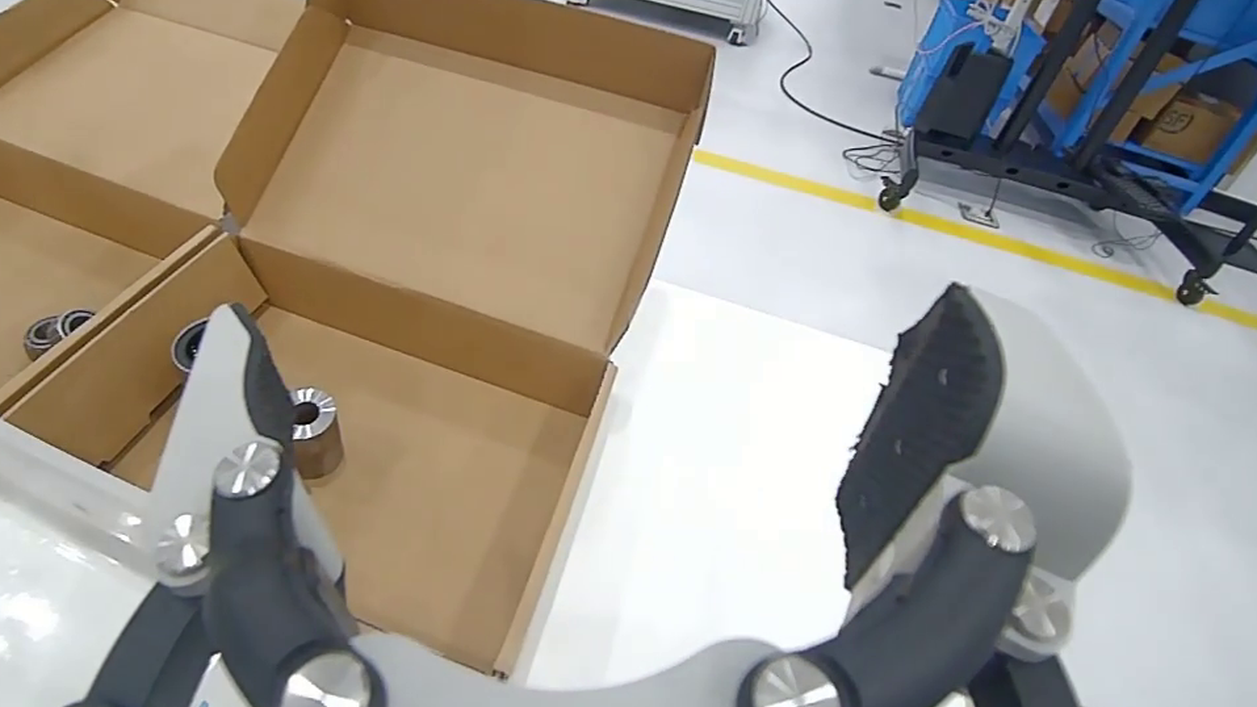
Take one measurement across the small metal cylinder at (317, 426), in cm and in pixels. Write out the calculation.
True size ≈ 6.0 cm
Opposite edges: (316, 387), (319, 477)
Size in the image = √((319 − 316)² + (477 − 387)²) = 90 px
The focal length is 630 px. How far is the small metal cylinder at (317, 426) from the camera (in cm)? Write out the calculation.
Depth = focal length × true size ÷ size in the image = 630 × 6.0 ÷ 90 = 42.0 cm
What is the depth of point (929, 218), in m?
1.91
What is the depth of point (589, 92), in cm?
50.3
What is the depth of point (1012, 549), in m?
0.07
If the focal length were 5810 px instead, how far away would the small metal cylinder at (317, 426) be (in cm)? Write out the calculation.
Depth = focal length × true size ÷ size in the image = 5810 × 6.0 ÷ 90 = 387.3 cm
